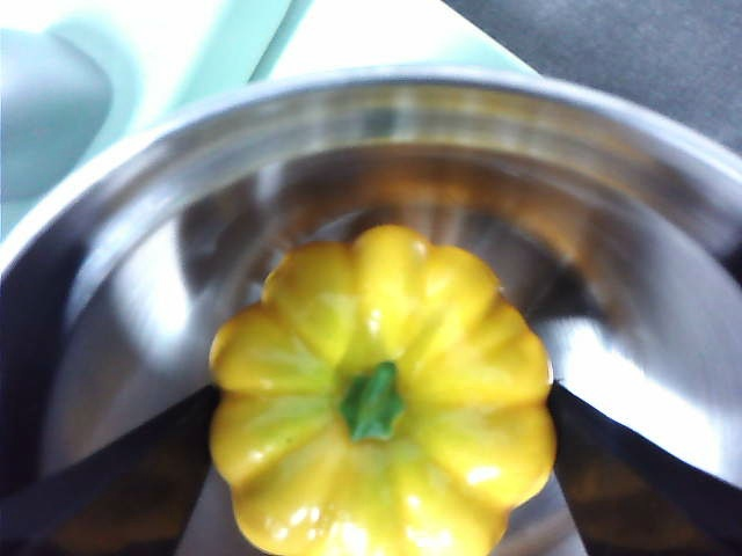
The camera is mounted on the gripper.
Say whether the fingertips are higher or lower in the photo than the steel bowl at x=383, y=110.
lower
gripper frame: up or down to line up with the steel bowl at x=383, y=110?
up
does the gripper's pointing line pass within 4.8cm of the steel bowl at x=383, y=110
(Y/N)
N
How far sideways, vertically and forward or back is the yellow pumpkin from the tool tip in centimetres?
left 0.0, up 1.6, back 1.7
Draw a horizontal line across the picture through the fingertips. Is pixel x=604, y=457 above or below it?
below
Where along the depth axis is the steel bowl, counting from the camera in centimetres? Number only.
12.0
